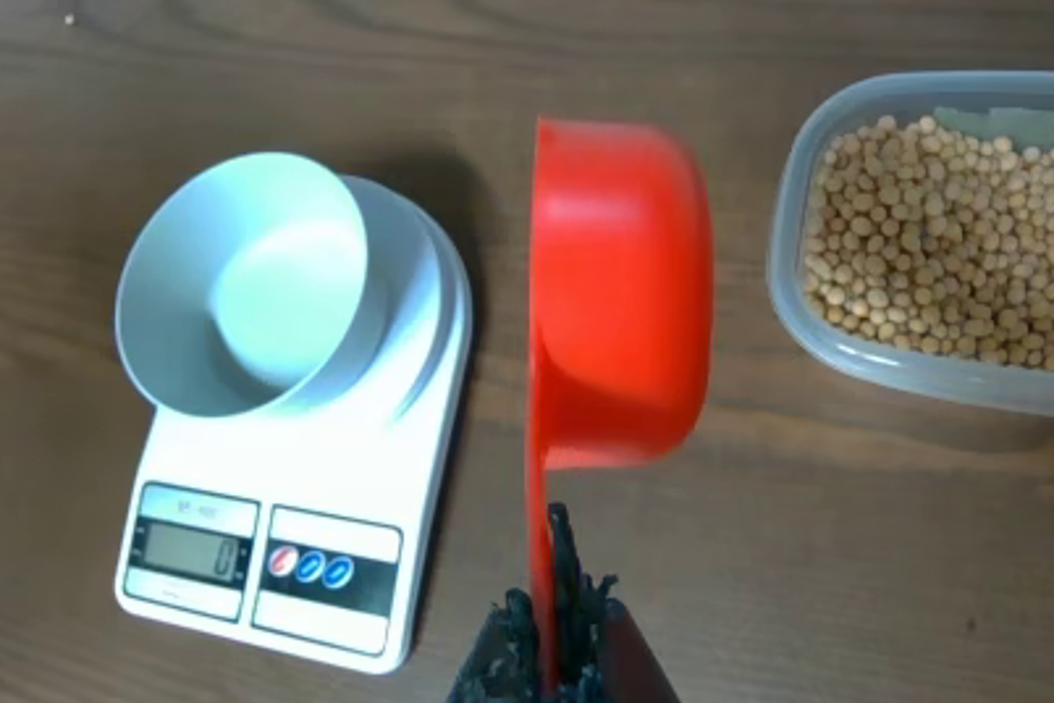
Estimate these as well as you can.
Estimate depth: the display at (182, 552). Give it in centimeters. Roughly 40 cm
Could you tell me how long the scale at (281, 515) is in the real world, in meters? Roughly 0.21 m
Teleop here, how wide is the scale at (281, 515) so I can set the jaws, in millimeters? Roughly 134 mm
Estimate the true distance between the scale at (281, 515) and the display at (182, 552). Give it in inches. Roughly 2 in
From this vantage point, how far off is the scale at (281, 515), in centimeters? Roughly 39 cm
